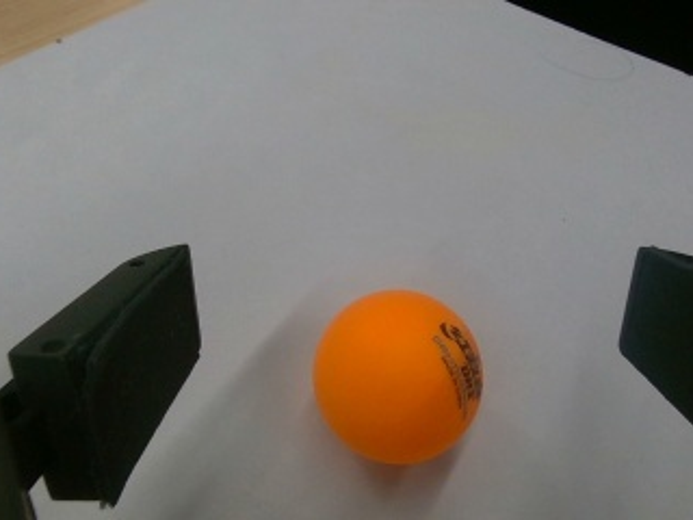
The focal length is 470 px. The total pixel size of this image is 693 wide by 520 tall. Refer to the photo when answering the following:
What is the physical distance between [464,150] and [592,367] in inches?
3.86

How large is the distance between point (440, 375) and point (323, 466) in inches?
1.66

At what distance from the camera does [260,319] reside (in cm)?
14.0

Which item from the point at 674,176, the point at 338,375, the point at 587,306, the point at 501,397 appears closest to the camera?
the point at 338,375

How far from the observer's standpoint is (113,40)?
213mm

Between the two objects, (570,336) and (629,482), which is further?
(570,336)

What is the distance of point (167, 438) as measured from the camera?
118 millimetres

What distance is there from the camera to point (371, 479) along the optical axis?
0.386 feet

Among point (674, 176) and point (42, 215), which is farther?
point (674, 176)

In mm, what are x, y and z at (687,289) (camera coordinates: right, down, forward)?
(59, 5, 79)

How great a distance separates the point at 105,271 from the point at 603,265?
0.550 feet

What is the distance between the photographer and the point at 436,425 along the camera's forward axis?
0.10 m

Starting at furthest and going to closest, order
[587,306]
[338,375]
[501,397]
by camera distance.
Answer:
[587,306], [501,397], [338,375]

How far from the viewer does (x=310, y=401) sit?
0.13 meters

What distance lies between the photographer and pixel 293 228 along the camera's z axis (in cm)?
16.1

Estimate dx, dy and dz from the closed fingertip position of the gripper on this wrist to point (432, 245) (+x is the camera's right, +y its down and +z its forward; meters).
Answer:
(0.017, -0.011, 0.051)

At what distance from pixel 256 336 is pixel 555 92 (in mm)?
190

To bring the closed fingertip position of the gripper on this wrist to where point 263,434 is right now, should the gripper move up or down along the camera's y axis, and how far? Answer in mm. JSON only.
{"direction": "down", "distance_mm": 38}

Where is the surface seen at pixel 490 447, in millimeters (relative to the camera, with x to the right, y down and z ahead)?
(39, 51, 125)

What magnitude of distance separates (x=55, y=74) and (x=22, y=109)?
0.078 ft

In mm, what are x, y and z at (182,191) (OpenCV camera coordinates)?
(-57, -24, 165)

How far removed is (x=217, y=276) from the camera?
147 mm

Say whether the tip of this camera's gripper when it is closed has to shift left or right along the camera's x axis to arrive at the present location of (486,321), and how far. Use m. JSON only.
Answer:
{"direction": "right", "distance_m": 0.031}

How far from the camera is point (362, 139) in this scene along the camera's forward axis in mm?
191

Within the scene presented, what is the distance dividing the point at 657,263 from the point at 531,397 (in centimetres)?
6.4

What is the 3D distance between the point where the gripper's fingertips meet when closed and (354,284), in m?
0.04

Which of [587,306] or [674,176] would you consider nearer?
[587,306]
